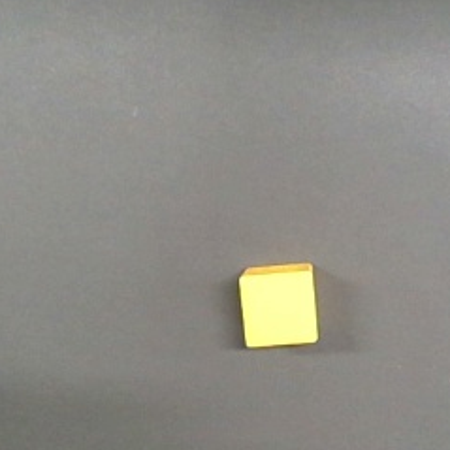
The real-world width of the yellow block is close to 49 millimeters.
